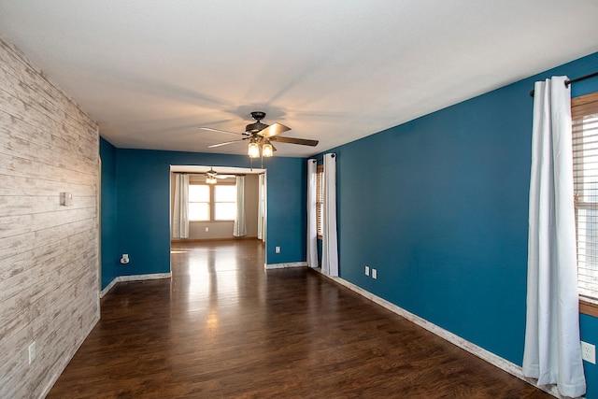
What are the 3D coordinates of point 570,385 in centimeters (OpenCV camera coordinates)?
(186, 127, 208)

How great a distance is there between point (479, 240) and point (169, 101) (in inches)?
128

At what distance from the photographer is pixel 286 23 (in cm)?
168

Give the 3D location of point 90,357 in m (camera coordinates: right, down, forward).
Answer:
(-1.95, 1.48, 2.85)

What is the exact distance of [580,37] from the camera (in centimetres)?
189

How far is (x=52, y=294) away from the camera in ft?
8.03

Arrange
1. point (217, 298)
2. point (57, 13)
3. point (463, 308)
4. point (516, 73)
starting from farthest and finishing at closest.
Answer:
point (217, 298) > point (463, 308) > point (516, 73) > point (57, 13)

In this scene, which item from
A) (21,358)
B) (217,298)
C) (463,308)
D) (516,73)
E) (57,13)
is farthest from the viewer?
(217,298)

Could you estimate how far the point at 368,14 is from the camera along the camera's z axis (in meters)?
1.60

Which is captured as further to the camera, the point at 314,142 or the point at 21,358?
the point at 314,142

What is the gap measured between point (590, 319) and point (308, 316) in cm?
265

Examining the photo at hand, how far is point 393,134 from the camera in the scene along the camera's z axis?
4.12m

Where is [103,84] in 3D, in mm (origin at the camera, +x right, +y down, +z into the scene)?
(-1641, -964, 2553)

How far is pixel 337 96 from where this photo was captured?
2.86 metres

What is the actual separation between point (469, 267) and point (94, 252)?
163 inches

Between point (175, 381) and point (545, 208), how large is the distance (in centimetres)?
313

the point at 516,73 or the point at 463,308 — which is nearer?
the point at 516,73

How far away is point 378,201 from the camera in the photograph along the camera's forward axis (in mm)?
4430

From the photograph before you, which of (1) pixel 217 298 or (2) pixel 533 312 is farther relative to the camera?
(1) pixel 217 298

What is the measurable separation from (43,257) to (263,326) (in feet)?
7.31

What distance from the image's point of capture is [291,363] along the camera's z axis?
2.74 metres

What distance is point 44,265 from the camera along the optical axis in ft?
7.54

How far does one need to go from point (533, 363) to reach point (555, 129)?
176cm
